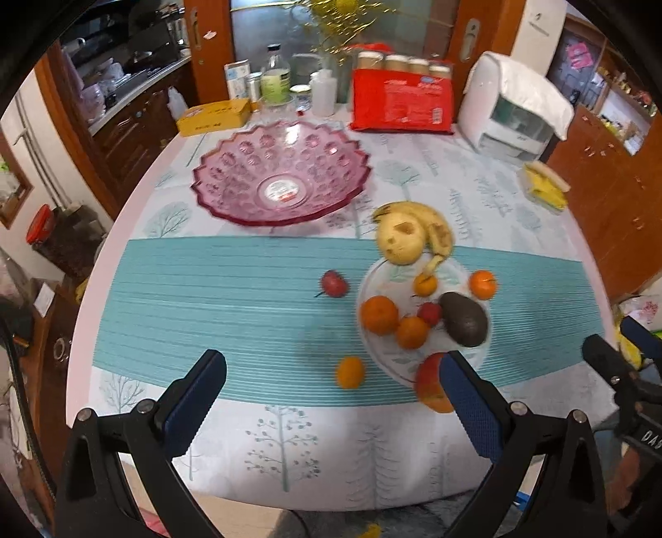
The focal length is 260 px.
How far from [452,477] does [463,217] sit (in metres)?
0.422

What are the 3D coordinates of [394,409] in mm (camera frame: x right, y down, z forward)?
(74, 149, 261)

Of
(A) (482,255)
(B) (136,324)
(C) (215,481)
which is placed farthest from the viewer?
(A) (482,255)

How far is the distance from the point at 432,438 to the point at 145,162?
1.810 m

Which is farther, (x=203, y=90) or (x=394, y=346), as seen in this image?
(x=203, y=90)

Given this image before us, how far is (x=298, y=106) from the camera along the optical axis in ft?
1.847

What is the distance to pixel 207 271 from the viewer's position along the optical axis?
331 millimetres

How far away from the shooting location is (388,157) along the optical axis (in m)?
0.482

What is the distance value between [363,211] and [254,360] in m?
0.277

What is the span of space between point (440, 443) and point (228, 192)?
1.551ft

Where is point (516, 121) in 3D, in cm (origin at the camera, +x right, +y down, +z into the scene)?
(48.1, -41.0, 42.2)

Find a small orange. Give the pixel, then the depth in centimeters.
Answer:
[350, 373], 25.6 centimeters

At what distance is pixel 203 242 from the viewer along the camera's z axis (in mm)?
355

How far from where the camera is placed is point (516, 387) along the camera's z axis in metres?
0.270

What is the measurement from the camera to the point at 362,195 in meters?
0.418

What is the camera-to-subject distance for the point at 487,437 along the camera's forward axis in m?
0.061

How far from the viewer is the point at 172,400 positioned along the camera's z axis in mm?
68

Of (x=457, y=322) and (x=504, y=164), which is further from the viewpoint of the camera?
(x=504, y=164)
